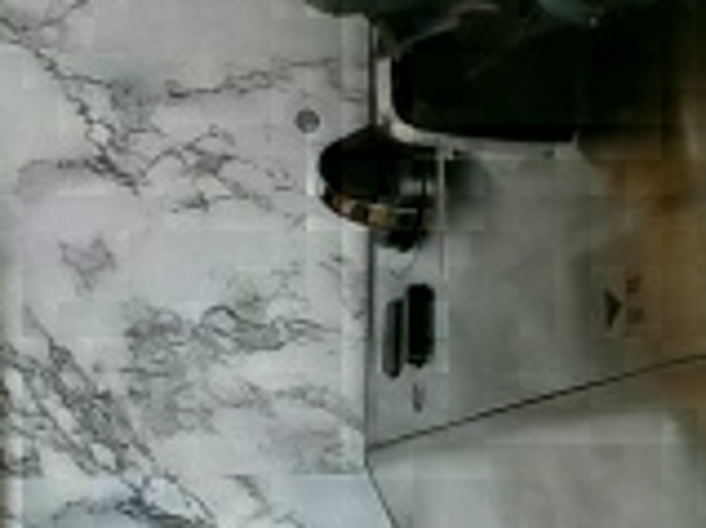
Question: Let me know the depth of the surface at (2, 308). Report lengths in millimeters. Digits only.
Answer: 306

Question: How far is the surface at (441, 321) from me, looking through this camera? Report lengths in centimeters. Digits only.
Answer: 25.7

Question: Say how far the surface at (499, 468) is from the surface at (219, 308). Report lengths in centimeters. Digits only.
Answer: 10.8

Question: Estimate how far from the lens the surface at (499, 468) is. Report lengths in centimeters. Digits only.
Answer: 23.0

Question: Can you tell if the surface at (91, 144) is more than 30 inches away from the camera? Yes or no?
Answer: No

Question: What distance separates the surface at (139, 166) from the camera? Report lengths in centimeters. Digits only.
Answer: 32.1

